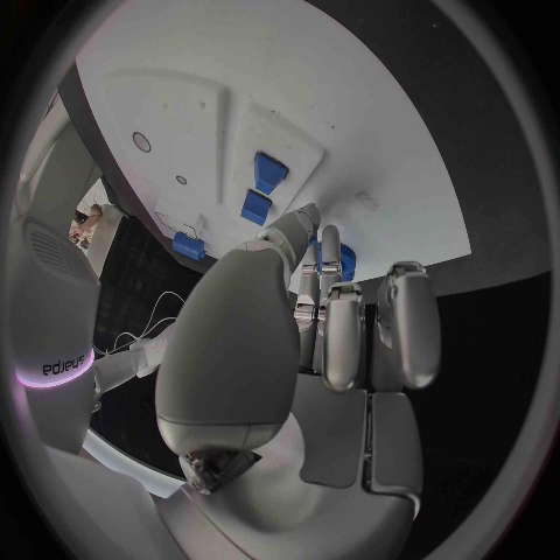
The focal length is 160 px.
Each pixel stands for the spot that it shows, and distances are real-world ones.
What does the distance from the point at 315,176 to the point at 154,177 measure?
0.179 meters

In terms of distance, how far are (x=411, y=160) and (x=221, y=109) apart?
0.115 meters

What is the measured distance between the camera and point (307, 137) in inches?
3.13

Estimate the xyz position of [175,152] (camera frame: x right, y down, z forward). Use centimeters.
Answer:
(-8.9, -8.6, 9.9)

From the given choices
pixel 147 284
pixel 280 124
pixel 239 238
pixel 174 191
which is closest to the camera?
pixel 280 124

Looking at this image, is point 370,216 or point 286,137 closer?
point 286,137

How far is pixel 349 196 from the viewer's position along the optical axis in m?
0.110

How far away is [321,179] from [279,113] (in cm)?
4.8

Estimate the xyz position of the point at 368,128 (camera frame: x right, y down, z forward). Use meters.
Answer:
(0.046, -0.066, 0.064)

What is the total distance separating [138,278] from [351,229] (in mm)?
1760

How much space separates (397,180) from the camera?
8.1cm

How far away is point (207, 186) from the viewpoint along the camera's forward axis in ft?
0.435

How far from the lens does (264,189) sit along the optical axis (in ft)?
0.311

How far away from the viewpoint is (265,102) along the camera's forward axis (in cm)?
6.7

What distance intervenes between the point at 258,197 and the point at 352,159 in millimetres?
77

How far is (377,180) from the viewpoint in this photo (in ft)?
0.291

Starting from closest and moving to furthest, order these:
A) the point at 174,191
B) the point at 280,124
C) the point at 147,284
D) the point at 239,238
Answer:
1. the point at 280,124
2. the point at 174,191
3. the point at 239,238
4. the point at 147,284

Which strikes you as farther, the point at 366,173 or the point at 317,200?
the point at 317,200

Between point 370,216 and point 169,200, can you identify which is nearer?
point 370,216

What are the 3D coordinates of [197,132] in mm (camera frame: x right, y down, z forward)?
(-58, -81, 82)

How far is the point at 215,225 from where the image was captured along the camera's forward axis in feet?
0.719

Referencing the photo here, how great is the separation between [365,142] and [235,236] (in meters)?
0.201

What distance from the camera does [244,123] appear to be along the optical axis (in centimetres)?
7.4
